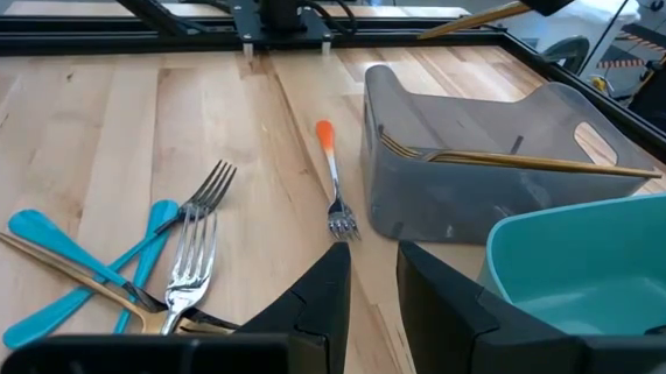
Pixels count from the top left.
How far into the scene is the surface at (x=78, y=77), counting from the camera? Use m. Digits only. 0.424
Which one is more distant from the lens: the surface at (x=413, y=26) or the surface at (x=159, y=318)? surface at (x=413, y=26)
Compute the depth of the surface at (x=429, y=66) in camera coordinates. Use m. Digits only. 0.537
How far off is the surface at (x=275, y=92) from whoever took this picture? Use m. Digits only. 0.442
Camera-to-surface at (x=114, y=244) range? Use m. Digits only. 0.263
